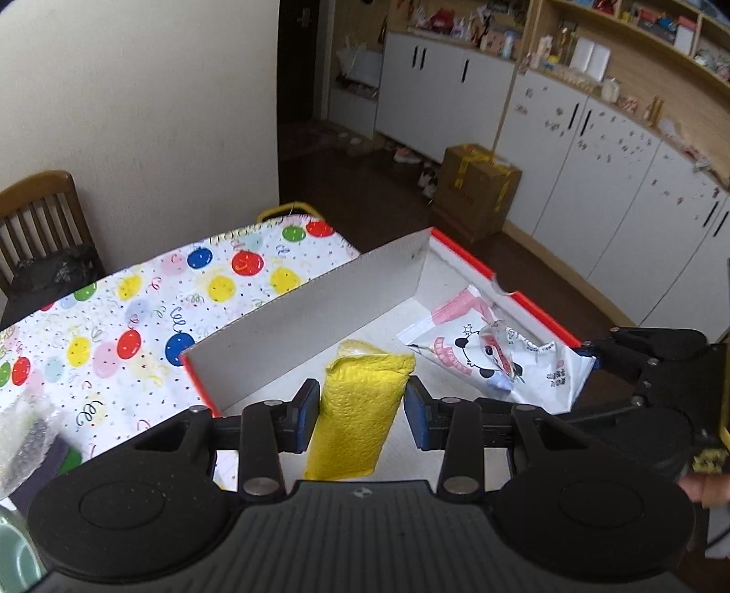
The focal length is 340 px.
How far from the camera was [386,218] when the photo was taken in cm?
186.4

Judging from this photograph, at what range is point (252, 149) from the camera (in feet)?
3.678

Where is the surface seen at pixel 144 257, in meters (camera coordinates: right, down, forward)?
(-0.811, -0.175, 1.080)

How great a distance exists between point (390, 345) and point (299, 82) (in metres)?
2.918

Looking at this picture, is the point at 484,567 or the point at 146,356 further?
the point at 146,356

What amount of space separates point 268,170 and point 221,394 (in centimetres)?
113.8

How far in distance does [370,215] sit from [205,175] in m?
1.007

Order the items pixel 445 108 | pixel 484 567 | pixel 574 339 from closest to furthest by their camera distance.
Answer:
pixel 484 567
pixel 574 339
pixel 445 108

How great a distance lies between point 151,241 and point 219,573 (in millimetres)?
1303

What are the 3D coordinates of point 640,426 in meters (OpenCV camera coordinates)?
(0.125, 0.055, 0.108)

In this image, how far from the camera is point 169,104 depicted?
80.0 cm

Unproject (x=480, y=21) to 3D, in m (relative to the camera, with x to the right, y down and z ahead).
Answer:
(0.769, -1.844, 1.554)

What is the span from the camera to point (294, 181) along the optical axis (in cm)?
207.0

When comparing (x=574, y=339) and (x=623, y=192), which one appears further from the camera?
(x=623, y=192)

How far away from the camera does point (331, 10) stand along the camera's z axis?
6.572ft

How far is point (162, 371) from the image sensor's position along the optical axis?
328 millimetres

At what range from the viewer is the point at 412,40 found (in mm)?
1710

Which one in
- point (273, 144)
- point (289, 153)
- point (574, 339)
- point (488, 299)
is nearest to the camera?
point (574, 339)

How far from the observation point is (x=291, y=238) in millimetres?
497

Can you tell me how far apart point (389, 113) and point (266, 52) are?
1510 mm

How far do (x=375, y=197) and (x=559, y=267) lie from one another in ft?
3.822

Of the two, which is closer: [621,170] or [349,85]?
[621,170]

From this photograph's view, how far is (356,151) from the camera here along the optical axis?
236.9 centimetres
